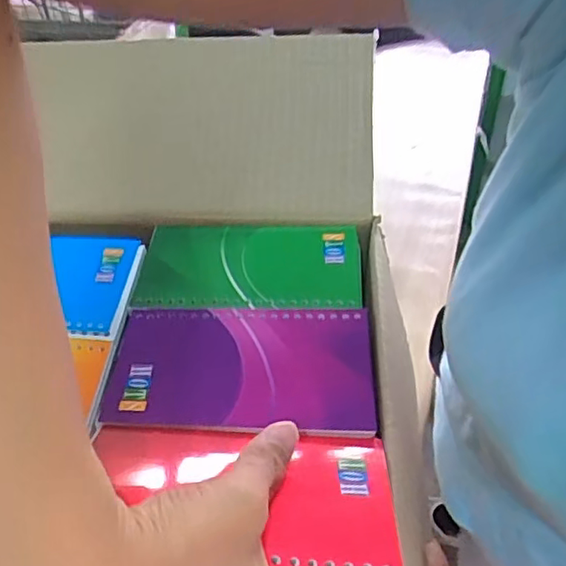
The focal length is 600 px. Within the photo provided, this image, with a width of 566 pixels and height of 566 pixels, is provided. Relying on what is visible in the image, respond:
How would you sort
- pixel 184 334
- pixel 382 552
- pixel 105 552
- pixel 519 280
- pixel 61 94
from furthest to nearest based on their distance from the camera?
pixel 61 94
pixel 184 334
pixel 519 280
pixel 382 552
pixel 105 552

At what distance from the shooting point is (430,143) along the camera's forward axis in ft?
3.549

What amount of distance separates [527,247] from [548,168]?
0.032m

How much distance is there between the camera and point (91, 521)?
0.158 meters

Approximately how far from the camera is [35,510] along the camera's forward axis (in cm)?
15.6

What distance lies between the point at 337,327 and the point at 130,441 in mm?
120

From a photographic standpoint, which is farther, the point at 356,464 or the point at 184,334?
the point at 184,334

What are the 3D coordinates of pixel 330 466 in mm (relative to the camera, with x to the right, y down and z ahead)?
(19, 77, 247)

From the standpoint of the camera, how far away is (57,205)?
1.292 ft

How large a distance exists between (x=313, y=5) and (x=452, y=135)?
95.9 centimetres

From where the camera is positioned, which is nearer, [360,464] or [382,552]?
[382,552]

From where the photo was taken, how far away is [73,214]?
1.296 feet

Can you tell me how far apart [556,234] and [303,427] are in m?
0.128

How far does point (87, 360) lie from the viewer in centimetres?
30.6

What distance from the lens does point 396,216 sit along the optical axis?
2.969 feet

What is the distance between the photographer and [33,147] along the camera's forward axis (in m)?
0.184

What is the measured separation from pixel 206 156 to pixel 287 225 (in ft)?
0.241

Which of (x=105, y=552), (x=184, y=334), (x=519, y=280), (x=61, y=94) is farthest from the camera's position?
(x=61, y=94)

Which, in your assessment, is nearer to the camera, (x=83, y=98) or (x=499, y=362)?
(x=499, y=362)

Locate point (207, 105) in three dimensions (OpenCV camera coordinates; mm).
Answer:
(-49, -112, 387)

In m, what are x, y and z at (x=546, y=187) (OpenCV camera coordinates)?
(0.092, -0.033, 0.223)

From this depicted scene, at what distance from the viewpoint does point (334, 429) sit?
26.7 centimetres

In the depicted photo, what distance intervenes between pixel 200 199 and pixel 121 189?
0.176ft
